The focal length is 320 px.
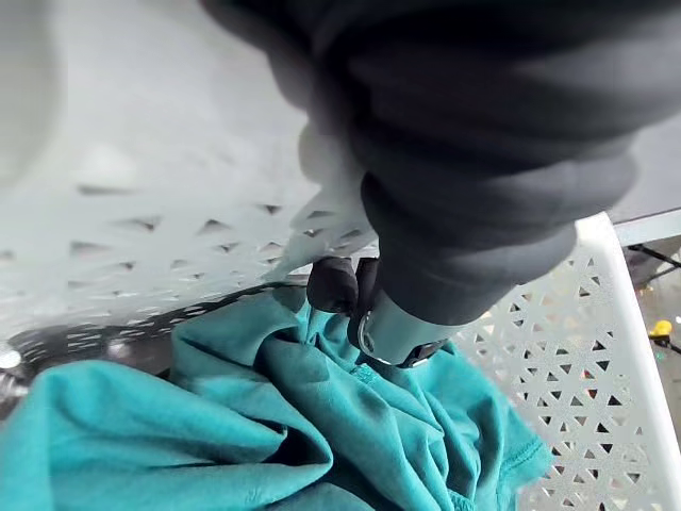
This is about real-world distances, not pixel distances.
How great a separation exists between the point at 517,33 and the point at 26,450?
12.1 centimetres

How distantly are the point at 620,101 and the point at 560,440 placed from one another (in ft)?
0.732

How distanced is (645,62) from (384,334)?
0.073m

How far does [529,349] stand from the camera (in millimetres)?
206

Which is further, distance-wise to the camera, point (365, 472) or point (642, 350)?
point (642, 350)

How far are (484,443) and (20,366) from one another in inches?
7.96

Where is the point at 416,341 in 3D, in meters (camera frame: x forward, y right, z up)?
(0.086, 0.018, -0.020)

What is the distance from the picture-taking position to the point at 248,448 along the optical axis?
9.9cm

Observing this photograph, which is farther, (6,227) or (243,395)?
(243,395)

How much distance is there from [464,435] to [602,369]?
0.090 metres

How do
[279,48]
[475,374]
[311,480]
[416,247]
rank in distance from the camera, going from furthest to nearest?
1. [475,374]
2. [311,480]
3. [416,247]
4. [279,48]

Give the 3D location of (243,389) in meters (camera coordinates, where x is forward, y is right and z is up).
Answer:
(0.108, -0.035, -0.041)

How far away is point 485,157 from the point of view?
0.045 metres

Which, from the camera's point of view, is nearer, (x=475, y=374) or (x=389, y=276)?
(x=389, y=276)

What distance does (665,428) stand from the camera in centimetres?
16.4

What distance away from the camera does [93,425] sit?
8.8 centimetres

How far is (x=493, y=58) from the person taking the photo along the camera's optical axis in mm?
37

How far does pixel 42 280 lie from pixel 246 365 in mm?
62

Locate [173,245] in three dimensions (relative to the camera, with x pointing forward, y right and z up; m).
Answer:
(0.073, -0.040, 0.005)

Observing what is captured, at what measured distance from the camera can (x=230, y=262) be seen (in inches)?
3.51

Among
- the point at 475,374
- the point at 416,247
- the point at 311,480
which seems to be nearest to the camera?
the point at 416,247

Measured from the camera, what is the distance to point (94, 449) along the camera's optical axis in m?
0.086

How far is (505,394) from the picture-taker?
214mm
